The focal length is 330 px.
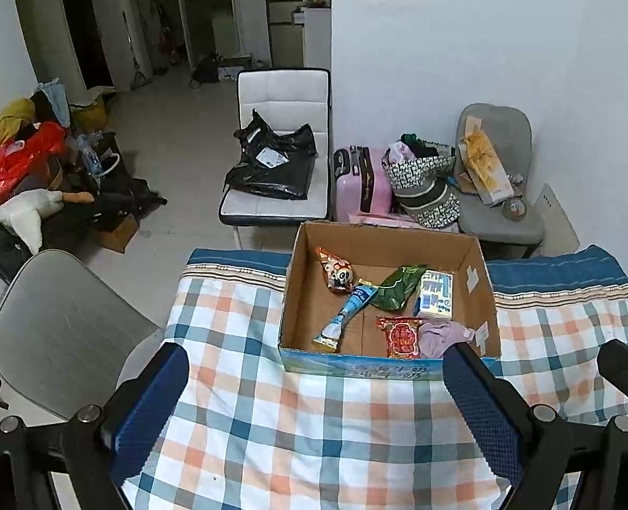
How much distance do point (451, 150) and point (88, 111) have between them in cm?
344.3

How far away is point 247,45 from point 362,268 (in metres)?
3.928

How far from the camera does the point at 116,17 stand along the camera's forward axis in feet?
9.118

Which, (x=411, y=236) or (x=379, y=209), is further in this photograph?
(x=379, y=209)

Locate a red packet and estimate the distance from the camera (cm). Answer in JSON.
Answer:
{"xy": [400, 337], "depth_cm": 52.7}

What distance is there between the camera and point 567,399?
43.3 cm

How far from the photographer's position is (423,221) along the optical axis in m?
1.230

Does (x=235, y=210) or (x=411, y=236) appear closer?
(x=411, y=236)

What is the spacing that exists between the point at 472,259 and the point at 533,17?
3.821 ft

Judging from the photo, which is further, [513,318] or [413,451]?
[513,318]

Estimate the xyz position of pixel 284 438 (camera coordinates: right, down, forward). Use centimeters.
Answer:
(-4.6, 28.1, 44.1)

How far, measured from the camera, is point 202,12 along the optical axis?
10.703 feet

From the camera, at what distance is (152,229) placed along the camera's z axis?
179.6 centimetres

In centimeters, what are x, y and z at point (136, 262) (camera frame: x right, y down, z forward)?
(-99.2, 4.4, 163.4)

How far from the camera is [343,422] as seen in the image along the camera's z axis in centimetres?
45.9

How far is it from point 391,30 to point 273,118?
637 millimetres

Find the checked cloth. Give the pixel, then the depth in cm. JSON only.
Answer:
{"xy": [290, 447], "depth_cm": 43.2}

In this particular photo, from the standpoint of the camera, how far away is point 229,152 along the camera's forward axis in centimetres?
229.0

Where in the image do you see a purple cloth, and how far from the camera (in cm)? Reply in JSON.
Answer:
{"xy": [444, 336], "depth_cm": 51.2}

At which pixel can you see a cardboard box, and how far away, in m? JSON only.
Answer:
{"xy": [306, 294], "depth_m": 0.611}

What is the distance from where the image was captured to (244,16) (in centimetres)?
311.7
